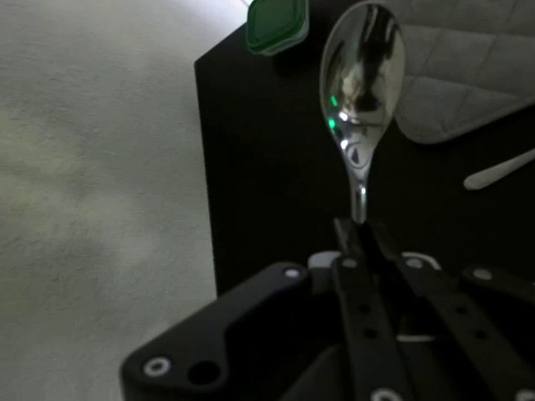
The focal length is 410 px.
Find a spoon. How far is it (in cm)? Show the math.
Position in the image: (363, 54)
Endpoints: (320, 103), (393, 117)
Size in pixels = sqrt((393 - 320)^2 + (117 - 103)^2) = 74 px
Physical size ≈ 3.0 cm
Distance from the camera = focal length * physical size / size in pixels = 410 * 3.0 / 74 = 16.6 cm
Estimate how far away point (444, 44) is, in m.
0.394
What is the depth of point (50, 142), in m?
0.378
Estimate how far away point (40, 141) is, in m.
0.370
